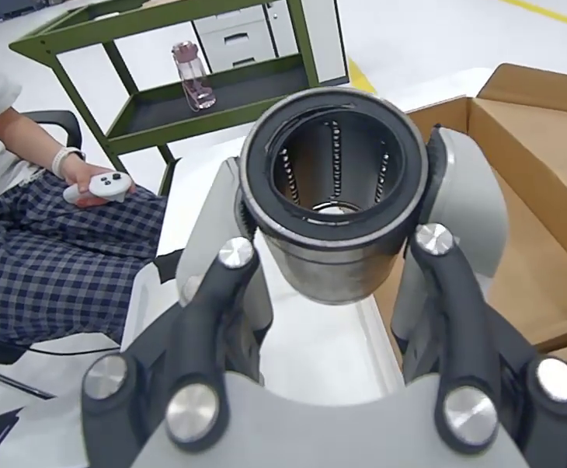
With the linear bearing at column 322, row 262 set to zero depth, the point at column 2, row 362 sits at 610 mm.
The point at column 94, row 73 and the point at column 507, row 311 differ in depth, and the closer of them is the point at column 507, row 311.
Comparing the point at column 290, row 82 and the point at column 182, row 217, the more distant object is the point at column 290, row 82.
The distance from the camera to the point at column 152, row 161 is 1866 mm.
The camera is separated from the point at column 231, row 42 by 1681 mm.
